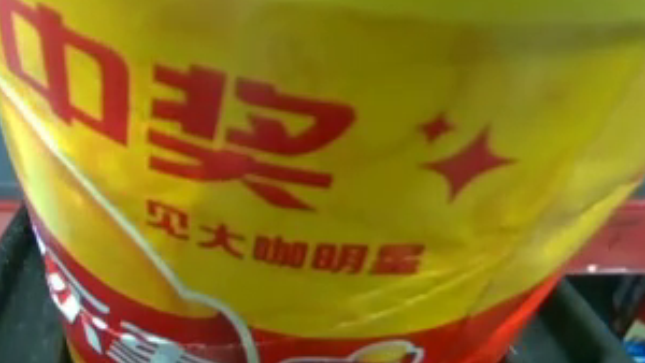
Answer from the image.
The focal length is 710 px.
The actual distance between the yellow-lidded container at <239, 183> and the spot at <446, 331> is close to 2.6 cm.
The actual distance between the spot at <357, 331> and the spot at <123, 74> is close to 3.1 cm.
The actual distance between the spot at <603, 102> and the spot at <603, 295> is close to 83.9 cm.
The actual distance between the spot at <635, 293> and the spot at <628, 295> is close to 1.4 cm.
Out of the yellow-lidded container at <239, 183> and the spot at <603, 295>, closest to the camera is the yellow-lidded container at <239, 183>.
